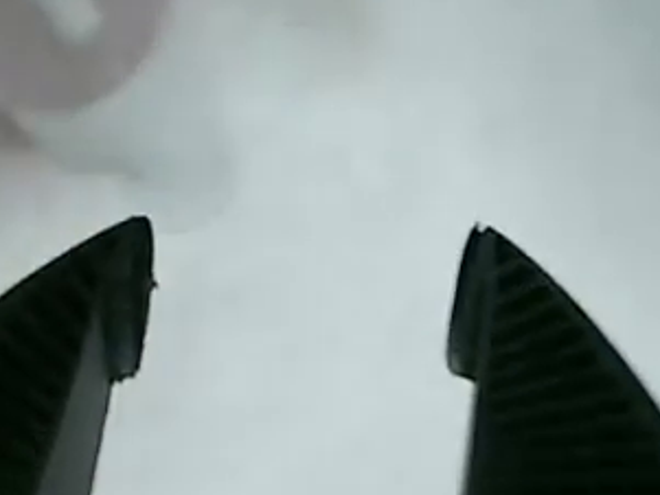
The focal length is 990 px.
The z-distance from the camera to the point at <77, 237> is 0.155 meters.
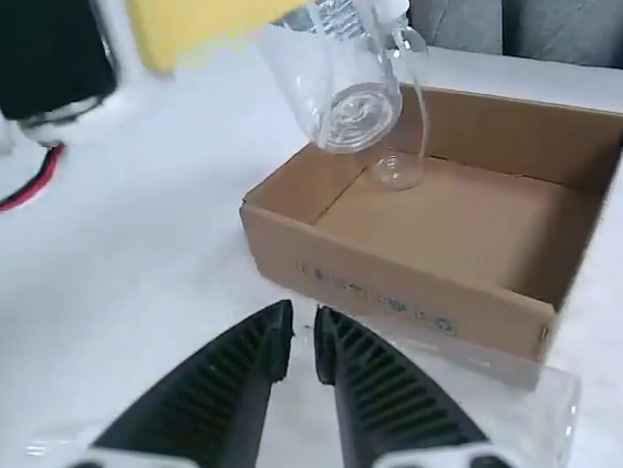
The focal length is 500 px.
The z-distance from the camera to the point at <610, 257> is 0.271 meters.
